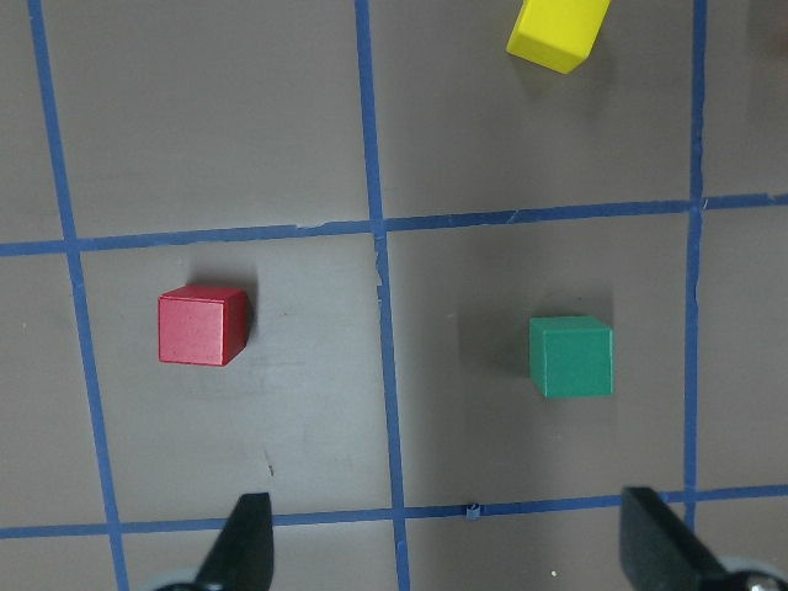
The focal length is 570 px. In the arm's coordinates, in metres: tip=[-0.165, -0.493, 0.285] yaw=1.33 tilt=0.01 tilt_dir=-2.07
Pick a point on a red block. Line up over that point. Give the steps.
Red block: at (203, 320)
Where the gripper would land: (418, 328)
Error right in the picture ≈ -0.152 m
Error up in the picture ≈ 0.017 m
Picture right, in the arm's axes = (cos(yaw), sin(yaw)) = (cos(1.33), sin(1.33)) = (0.238, 0.971)
Picture up, in the arm's axes = (-sin(yaw), cos(yaw)) = (-0.971, 0.238)
Move = error right × picture right + error up × picture up = -0.152 × (0.238, 0.971) + 0.017 × (-0.971, 0.238) = (-0.053, -0.144) m
Goal = tip + move = (-0.165, -0.493) + (-0.053, -0.144) = (-0.218, -0.637) m
Distance to move = √((-0.053)² + (-0.144)²) = 0.153 m
Lined up to begin with (within 0.02 m)? 0.153 ≥ 0.02, so no
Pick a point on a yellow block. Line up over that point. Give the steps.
Yellow block: at (554, 36)
Where the gripper would land: (418, 328)
Error right in the picture ≈ 0.091 m
Error up in the picture ≈ 0.200 m
Picture right, in the arm's axes = (cos(yaw), sin(yaw)) = (cos(1.33), sin(1.33)) = (0.238, 0.971)
Picture up, in the arm's axes = (-sin(yaw), cos(yaw)) = (-0.971, 0.238)
Move = error right × picture right + error up × picture up = 0.091 × (0.238, 0.971) + 0.200 × (-0.971, 0.238) = (-0.173, 0.136) m
Goal = tip + move = (-0.165, -0.493) + (-0.173, 0.136) = (-0.338, -0.357) m
Distance to move = √((-0.173)² + 0.136²) = 0.220 m
Lined up to begin with (within 0.02 m)? 0.220 ≥ 0.02, so no
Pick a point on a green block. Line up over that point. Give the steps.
Green block: at (570, 345)
Where the gripper would land: (418, 328)
Error right in the picture ≈ 0.106 m
Error up in the picture ≈ -0.006 m
Picture right, in the arm's axes = (cos(yaw), sin(yaw)) = (cos(1.33), sin(1.33)) = (0.238, 0.971)
Picture up, in the arm's axes = (-sin(yaw), cos(yaw)) = (-0.971, 0.238)
Move = error right × picture right + error up × picture up = 0.106 × (0.238, 0.971) + (-0.006) × (-0.971, 0.238) = (0.031, 0.101) m
Goal = tip + move = (-0.165, -0.493) + (0.031, 0.101) = (-0.134, -0.392) m
Distance to move = √(0.031² + 0.101²) = 0.106 m
Lined up to begin with (within 0.02 m)? 0.106 ≥ 0.02, so no
